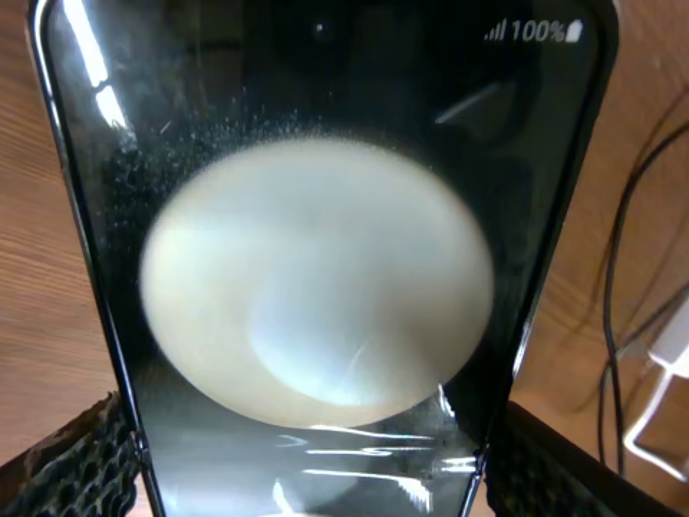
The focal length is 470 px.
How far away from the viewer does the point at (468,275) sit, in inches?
2.9

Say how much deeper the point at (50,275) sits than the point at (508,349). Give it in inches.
4.1

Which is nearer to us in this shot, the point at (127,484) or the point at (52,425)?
point at (127,484)

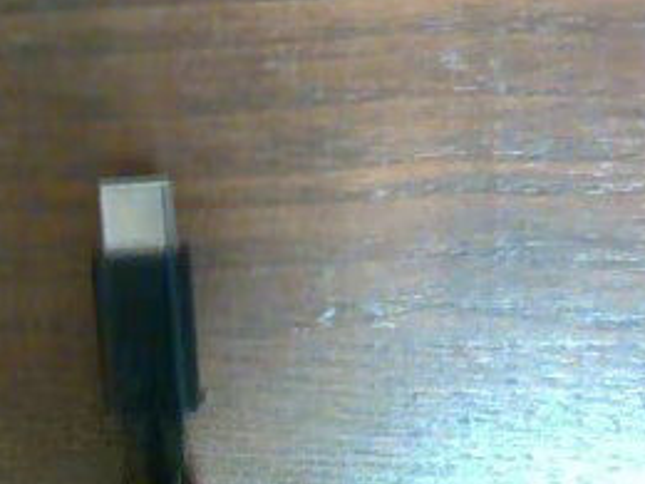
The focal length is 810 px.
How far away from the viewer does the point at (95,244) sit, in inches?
3.4

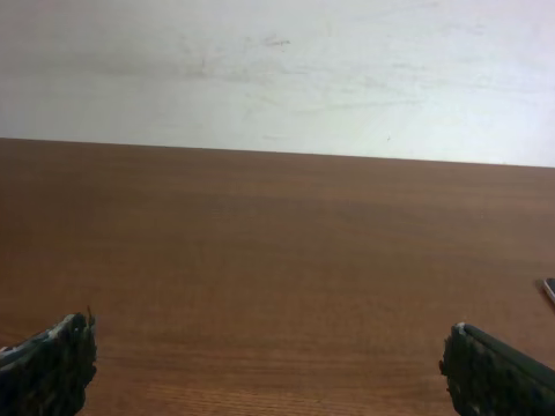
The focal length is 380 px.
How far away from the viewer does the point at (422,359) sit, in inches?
11.6

